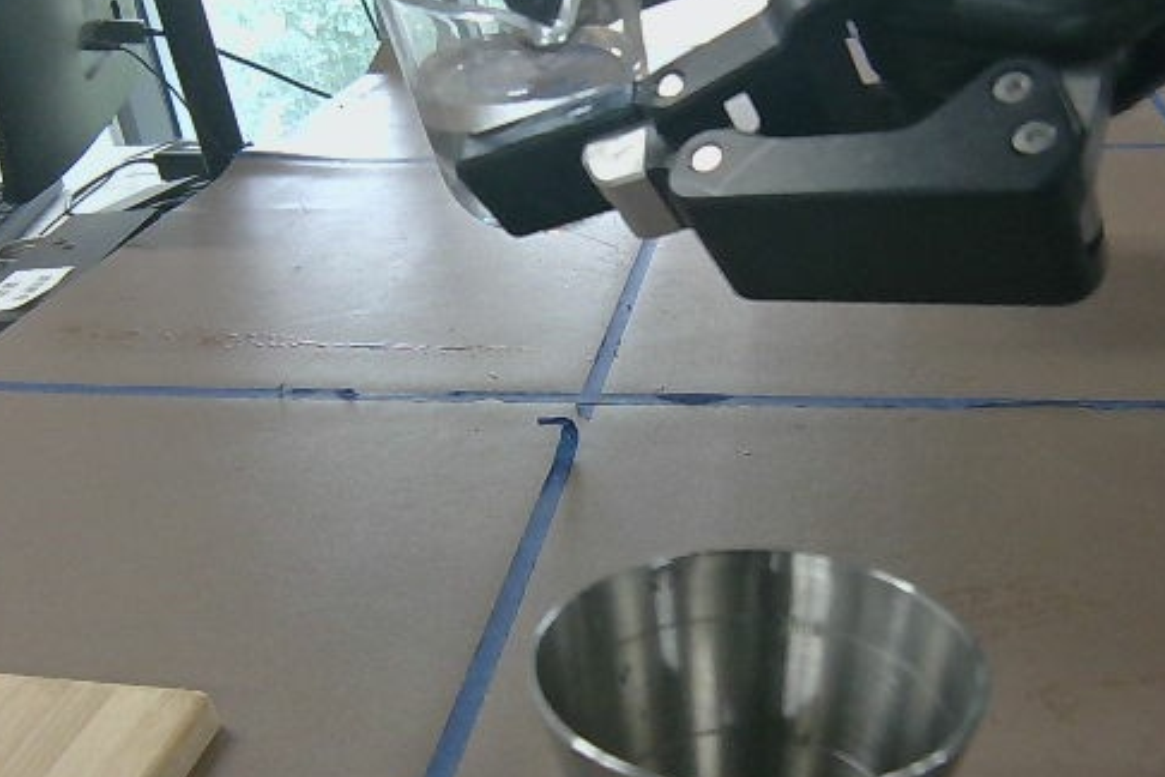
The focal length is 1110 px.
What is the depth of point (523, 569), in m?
0.469
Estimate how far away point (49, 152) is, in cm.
86.3
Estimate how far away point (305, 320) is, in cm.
69.8
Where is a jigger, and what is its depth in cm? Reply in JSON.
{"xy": [701, 703], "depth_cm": 22.3}
